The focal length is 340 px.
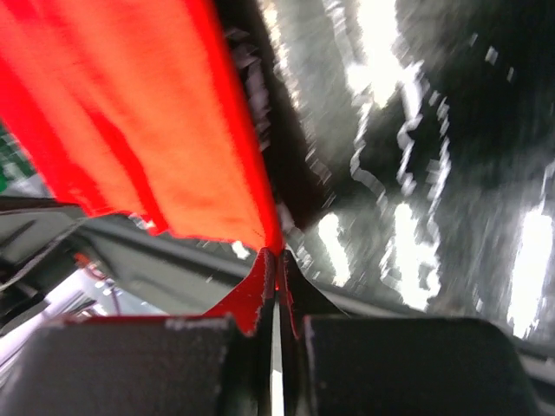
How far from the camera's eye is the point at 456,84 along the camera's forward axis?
85 mm

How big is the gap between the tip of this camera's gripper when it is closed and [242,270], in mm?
95

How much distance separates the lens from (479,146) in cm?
9.1

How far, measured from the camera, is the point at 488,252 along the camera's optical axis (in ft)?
0.366

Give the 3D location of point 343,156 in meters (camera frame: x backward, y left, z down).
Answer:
(-0.120, -0.022, -0.020)

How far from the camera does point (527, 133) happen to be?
0.083 m

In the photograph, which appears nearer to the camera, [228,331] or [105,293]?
[228,331]

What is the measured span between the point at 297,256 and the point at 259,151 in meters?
0.066

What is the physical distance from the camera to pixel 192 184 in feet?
0.561

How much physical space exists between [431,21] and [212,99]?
0.076 meters

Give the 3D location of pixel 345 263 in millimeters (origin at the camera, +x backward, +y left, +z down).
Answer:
(-160, -30, 24)

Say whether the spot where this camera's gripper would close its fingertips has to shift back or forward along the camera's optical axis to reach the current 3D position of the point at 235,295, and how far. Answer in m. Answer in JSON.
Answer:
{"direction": "back", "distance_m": 0.057}

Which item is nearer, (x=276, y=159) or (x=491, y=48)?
(x=491, y=48)

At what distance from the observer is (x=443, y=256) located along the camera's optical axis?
123 millimetres

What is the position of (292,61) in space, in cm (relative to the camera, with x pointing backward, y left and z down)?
(-10.7, -0.4, -4.7)

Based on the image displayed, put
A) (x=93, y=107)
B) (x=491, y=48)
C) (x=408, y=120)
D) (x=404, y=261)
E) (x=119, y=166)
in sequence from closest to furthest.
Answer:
(x=491, y=48) < (x=408, y=120) < (x=404, y=261) < (x=93, y=107) < (x=119, y=166)

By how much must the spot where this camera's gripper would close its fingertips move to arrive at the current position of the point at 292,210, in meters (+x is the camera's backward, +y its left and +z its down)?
(-0.007, -0.007, -0.020)

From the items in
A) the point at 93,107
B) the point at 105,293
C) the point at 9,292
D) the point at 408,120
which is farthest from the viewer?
the point at 105,293

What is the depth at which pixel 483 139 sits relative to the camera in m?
0.090

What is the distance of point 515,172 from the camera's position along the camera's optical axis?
91 mm

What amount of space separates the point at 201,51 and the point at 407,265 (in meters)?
0.111

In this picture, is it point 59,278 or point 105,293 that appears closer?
point 59,278

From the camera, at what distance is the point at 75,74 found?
0.167 metres

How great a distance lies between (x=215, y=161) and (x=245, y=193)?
2.0 cm

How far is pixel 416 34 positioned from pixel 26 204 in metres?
0.291

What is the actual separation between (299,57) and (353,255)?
0.283 feet

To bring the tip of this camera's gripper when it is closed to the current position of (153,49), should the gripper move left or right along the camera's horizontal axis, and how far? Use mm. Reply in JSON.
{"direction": "left", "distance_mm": 46}
